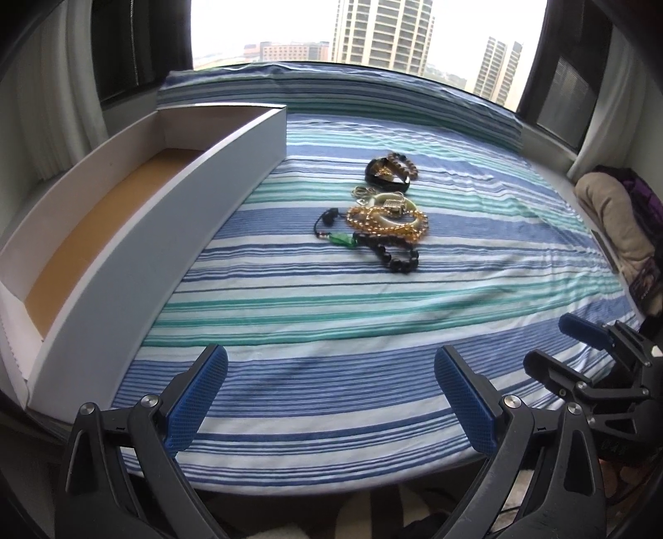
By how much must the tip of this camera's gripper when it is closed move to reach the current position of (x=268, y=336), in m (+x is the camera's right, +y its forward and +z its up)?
(-0.056, 0.095, -0.022)

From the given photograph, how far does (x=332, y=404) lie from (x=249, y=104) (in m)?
0.434

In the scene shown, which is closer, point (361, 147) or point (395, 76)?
point (361, 147)

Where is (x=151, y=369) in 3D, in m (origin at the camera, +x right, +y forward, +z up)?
(-0.168, 0.187, -0.089)

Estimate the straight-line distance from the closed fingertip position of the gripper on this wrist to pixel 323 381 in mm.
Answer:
94

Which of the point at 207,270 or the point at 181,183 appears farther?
the point at 207,270

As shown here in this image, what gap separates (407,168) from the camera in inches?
17.39

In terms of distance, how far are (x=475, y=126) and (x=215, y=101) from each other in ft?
2.596

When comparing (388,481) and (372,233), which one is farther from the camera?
(372,233)

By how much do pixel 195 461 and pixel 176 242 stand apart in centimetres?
20.6

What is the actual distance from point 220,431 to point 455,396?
0.587 feet

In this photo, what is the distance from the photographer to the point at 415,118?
620mm

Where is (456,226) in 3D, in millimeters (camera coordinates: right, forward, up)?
(193, 351, 73)

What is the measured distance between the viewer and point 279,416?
183 millimetres

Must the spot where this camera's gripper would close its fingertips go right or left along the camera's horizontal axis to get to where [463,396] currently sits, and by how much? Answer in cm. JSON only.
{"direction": "right", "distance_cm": 5.2}

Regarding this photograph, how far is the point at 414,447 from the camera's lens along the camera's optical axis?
0.173 metres

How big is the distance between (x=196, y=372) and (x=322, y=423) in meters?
0.136

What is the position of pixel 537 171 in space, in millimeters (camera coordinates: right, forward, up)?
(745, 631, 369)

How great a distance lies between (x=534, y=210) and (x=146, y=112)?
1.073 metres

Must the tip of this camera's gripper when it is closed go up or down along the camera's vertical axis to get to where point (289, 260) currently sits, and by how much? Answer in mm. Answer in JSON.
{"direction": "up", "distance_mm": 51}

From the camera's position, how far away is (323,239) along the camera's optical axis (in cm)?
30.6

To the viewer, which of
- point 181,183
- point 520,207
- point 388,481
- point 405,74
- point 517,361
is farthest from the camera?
point 405,74

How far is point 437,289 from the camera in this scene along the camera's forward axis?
277 millimetres

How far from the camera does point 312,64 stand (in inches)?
22.47

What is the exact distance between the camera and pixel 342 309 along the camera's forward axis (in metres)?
0.251

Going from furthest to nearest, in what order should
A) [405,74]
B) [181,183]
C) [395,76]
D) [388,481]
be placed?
[405,74], [395,76], [181,183], [388,481]

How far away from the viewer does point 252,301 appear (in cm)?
24.6
